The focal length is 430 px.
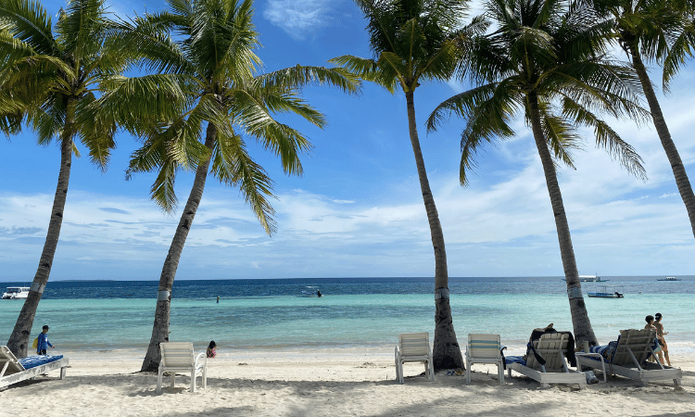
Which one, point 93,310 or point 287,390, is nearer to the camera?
point 287,390

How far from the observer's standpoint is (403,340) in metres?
7.63

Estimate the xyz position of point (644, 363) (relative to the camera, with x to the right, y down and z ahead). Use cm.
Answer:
(498, 260, 714)

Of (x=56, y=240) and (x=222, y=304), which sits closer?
(x=56, y=240)

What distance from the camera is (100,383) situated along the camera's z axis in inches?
276

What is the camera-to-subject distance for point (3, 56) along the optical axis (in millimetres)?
8766

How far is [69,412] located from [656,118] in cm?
1212

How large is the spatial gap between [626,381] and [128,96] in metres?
9.99

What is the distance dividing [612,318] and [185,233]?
94.6 feet

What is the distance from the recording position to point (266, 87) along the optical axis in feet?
33.2

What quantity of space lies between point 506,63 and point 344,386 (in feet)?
26.0

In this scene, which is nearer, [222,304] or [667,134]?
[667,134]

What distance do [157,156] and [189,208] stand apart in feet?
5.60

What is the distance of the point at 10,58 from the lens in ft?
28.8

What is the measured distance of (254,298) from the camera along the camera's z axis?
54.8m

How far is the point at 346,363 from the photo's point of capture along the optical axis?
1313cm

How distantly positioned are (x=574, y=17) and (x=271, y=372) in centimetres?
1132

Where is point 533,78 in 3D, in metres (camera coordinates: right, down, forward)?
(4.28, -3.00, 9.81)

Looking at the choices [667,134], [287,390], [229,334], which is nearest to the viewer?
[287,390]

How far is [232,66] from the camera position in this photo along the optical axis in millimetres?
8586

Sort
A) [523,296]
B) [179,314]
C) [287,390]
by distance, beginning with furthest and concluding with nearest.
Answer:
1. [523,296]
2. [179,314]
3. [287,390]

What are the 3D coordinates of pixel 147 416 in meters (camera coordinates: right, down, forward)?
(-2.50, 2.60, 5.33)

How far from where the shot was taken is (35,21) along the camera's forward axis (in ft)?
30.5
